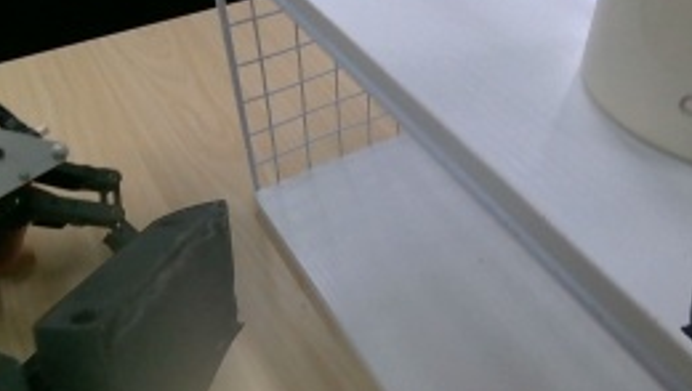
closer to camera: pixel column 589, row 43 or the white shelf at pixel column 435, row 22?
Pixel column 589, row 43

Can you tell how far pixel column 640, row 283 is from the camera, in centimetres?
11.9 cm

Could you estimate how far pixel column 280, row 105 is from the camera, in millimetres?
513 mm

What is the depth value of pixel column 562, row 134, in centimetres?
15.5 cm

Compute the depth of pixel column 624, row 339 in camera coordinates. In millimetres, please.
123 mm

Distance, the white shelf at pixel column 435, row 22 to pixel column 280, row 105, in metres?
0.326 m

